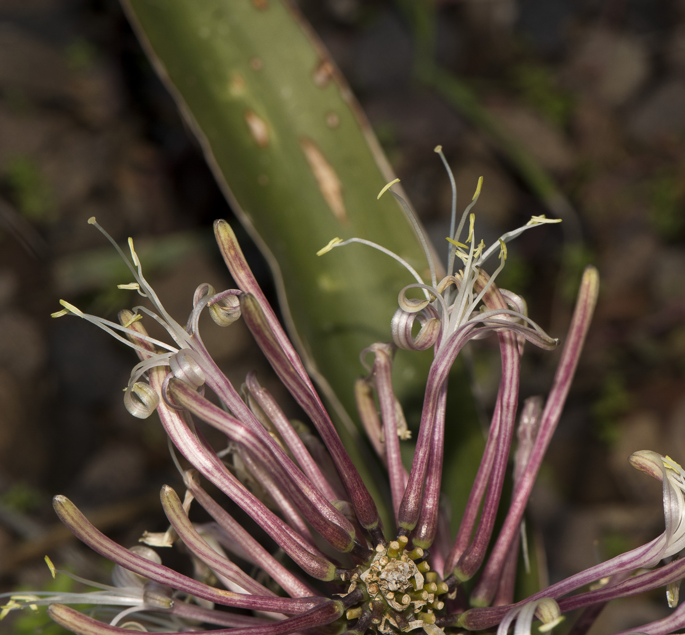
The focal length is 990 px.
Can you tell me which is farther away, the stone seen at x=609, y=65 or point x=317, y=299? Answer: the stone seen at x=609, y=65
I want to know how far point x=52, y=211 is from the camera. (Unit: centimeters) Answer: 25.9cm
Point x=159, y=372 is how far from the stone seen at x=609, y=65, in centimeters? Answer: 21.1cm
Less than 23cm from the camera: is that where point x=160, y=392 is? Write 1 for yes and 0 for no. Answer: 1
